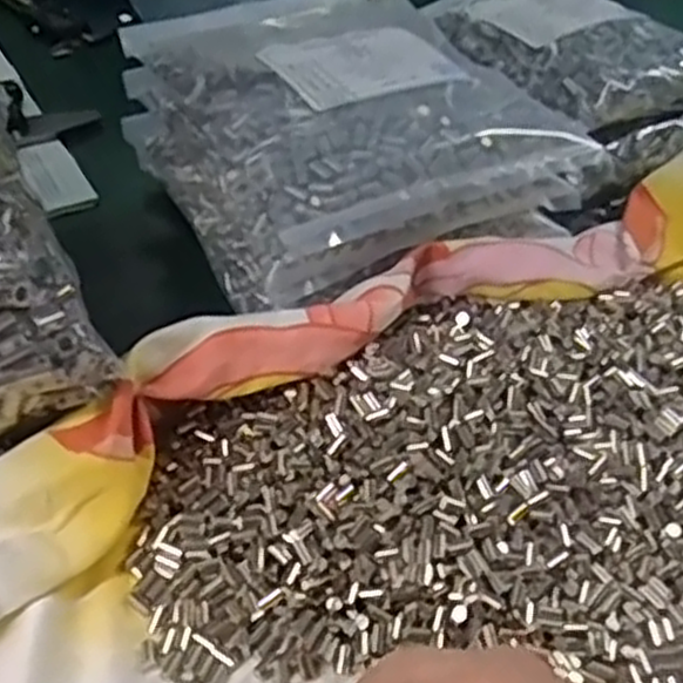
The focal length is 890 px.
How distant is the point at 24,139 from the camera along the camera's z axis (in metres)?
0.625

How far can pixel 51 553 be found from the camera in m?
0.356

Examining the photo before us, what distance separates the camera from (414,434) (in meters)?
0.398

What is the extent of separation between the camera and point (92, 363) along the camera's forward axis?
1.193ft

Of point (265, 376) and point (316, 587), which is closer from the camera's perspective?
point (316, 587)

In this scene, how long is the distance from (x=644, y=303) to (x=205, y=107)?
0.862ft

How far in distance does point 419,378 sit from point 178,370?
0.365ft

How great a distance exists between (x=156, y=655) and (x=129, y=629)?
0.016m

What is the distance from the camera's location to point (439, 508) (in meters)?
0.381

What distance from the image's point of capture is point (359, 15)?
1.793 feet

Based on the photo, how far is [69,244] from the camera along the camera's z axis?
0.579 meters

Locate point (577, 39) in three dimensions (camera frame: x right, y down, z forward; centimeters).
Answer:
(14.4, -18.4, 54.4)

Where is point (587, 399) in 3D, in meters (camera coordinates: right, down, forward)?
(0.116, 0.027, 0.423)

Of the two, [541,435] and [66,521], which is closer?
[66,521]

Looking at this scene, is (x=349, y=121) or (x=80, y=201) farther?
(x=80, y=201)

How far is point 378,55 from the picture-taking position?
499mm

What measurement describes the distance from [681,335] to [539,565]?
0.534 ft

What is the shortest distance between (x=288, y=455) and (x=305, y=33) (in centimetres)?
25.8

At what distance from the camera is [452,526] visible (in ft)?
1.240

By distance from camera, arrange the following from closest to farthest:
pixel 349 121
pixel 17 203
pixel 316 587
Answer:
pixel 316 587
pixel 17 203
pixel 349 121

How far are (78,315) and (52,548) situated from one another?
0.311ft

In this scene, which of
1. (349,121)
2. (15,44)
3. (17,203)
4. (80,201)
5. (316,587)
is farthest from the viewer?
(15,44)

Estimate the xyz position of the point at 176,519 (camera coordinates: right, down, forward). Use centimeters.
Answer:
(-7.2, 7.8, 39.4)
